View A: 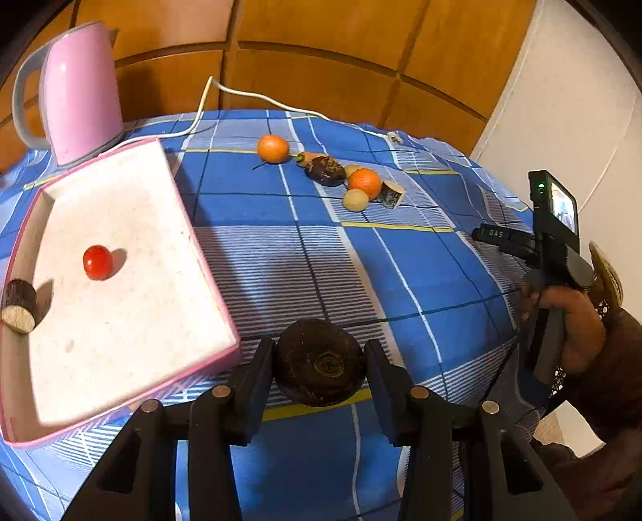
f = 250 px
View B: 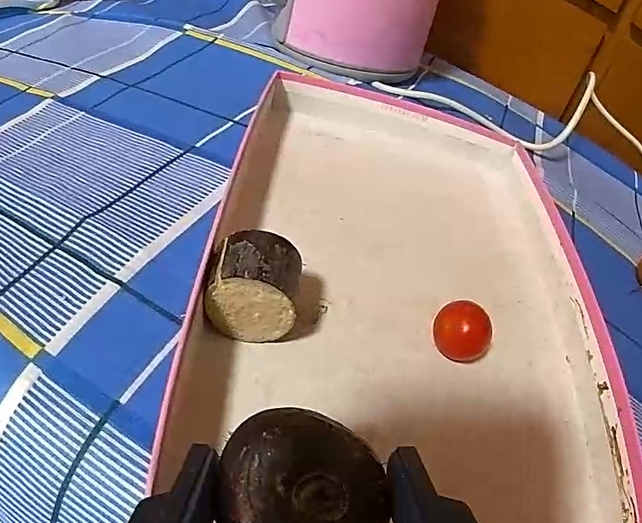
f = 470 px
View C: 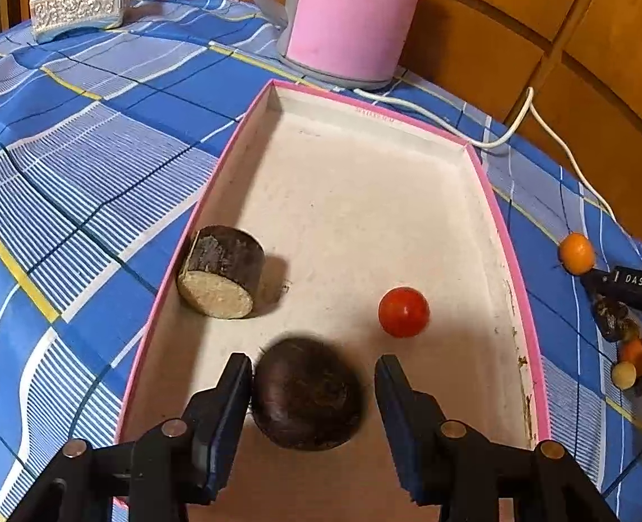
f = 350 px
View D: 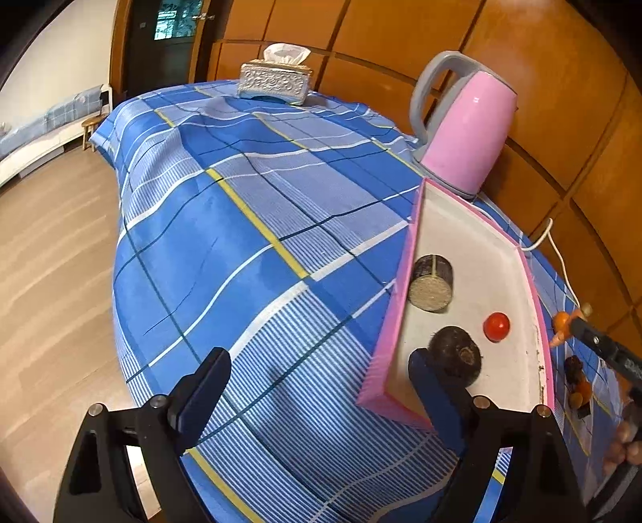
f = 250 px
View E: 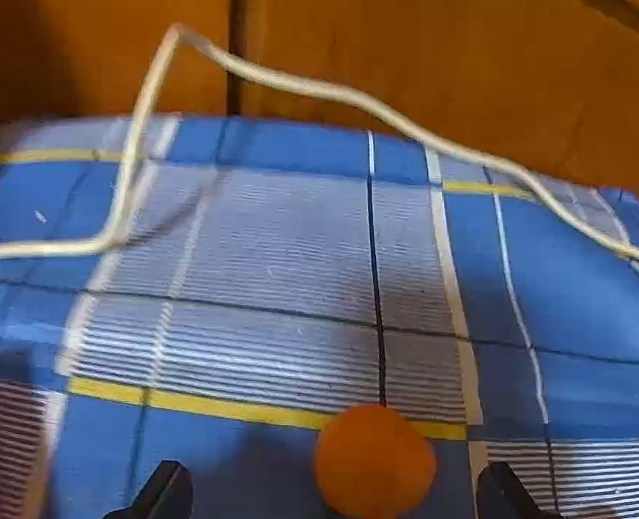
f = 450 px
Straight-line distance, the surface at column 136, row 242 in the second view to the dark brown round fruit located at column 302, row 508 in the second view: 6.2 inches.
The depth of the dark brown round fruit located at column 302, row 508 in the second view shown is 3.5 inches.
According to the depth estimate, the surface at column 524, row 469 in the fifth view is 6.4 inches from the camera.
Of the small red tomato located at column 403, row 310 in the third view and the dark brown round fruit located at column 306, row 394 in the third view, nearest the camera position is the dark brown round fruit.
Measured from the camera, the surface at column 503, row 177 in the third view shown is 13.0 inches away.
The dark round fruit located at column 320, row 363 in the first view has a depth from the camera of 4.0 inches.
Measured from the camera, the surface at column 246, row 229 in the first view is 8.0 inches away.
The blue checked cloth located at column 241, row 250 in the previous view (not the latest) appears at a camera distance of 7.0 inches.
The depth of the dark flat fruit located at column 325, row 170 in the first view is 10.5 inches.
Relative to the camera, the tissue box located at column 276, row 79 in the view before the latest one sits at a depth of 16.7 inches.
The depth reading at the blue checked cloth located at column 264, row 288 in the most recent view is 8.1 inches.
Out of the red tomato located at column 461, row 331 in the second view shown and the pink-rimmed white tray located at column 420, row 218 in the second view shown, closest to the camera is the red tomato.
